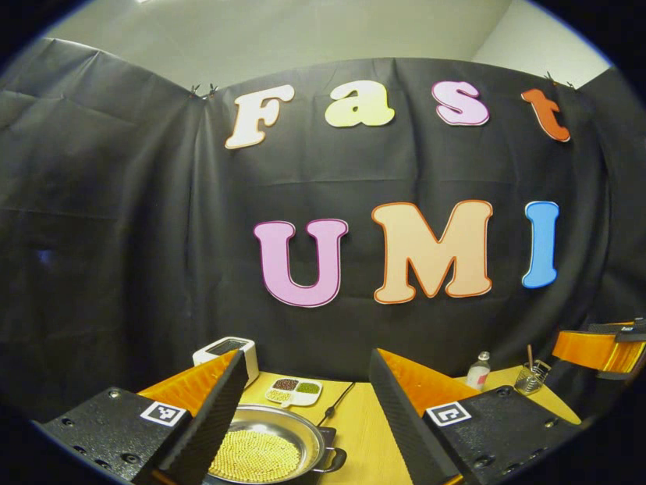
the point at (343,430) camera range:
0.425 m
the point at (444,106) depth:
0.638 m
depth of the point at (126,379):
0.504 m
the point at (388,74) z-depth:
0.680 m
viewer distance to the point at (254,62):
0.849 m
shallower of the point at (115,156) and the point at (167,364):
the point at (115,156)
